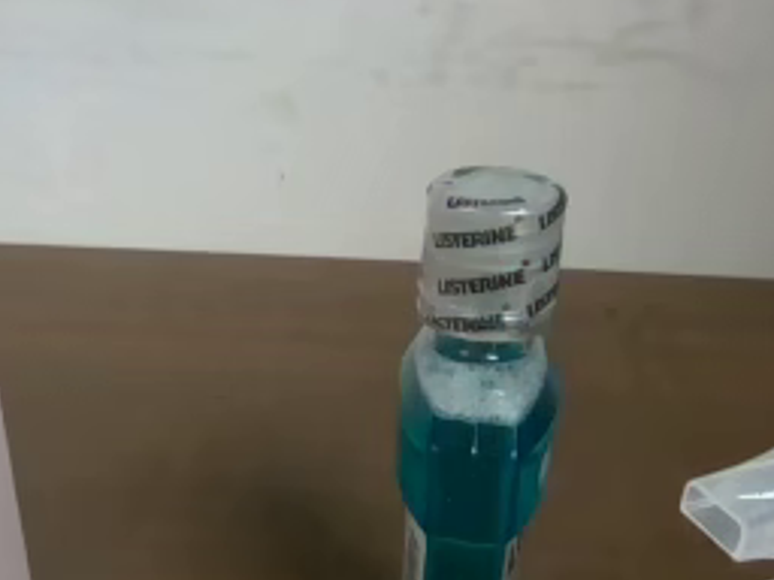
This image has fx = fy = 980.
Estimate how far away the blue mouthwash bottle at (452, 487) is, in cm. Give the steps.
Actual span ≈ 3.2 cm
Opposite edges: (400, 484), (539, 492)
Apparent span = √((539 − 400)² + (492 − 484)²) = 139 px
Distance = focal length × actual span ÷ apparent span = 980 × 3.2 ÷ 139 = 22.6 cm
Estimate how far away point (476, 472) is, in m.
0.218
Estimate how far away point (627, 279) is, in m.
0.603
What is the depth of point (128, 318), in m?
0.555
